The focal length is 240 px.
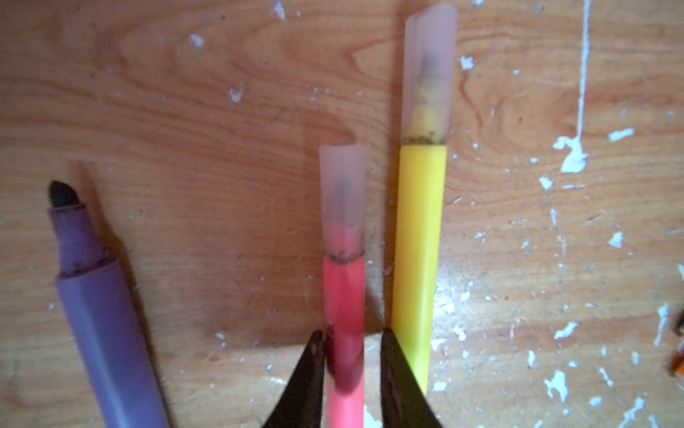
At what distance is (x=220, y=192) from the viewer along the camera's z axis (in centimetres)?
8.5

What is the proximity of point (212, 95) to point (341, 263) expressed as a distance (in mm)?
67

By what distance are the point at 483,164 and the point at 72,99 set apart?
14.0 cm

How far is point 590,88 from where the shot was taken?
9.1 cm

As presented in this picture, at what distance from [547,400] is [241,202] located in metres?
0.173

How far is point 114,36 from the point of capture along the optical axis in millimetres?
72

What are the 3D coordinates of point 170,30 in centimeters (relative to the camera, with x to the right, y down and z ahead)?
(-5.4, -5.0, 7.3)

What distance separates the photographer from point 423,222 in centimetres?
8.2

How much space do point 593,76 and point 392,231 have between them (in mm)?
93

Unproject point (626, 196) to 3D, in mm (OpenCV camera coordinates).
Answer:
(119, -4, 102)

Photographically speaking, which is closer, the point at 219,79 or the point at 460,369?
the point at 219,79

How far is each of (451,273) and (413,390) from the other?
4.5cm

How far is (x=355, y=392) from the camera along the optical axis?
0.091 m

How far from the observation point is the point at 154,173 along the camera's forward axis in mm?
81

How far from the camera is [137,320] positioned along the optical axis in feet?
0.286

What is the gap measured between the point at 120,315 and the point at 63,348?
3.5 cm

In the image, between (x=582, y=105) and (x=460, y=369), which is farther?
(x=460, y=369)

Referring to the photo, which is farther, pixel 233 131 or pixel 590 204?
pixel 590 204

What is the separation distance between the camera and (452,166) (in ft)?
0.301

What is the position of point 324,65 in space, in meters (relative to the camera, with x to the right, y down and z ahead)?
(-0.008, -0.044, 0.080)

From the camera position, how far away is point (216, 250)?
8.9cm
